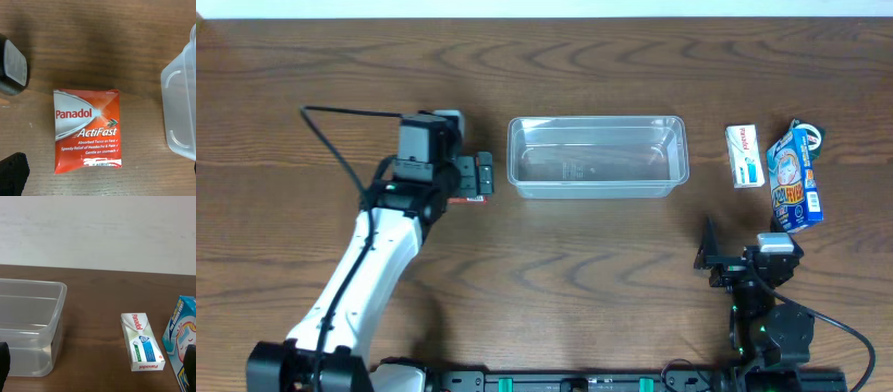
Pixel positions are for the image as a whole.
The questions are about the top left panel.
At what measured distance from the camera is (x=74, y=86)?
0.222 m

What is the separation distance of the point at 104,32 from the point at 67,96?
109mm

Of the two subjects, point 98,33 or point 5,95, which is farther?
point 98,33

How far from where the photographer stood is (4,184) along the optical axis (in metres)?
0.079

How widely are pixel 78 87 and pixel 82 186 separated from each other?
116 mm

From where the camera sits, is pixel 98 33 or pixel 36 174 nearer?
pixel 36 174

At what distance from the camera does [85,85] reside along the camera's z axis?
0.731ft

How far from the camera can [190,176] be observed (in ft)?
0.693

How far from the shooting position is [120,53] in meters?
0.233

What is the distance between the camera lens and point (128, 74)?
229mm

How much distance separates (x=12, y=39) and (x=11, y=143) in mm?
128

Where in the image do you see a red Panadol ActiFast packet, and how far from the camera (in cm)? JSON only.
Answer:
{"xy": [88, 129], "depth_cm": 17.8}

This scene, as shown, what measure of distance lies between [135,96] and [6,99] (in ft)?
0.514

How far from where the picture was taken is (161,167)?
0.211 meters

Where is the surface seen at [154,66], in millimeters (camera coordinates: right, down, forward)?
(75, -43, 233)

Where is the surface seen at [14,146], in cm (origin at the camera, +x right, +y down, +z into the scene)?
(-9.5, 5.6, 20.6)

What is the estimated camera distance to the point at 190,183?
0.689ft

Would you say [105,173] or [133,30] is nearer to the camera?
[105,173]
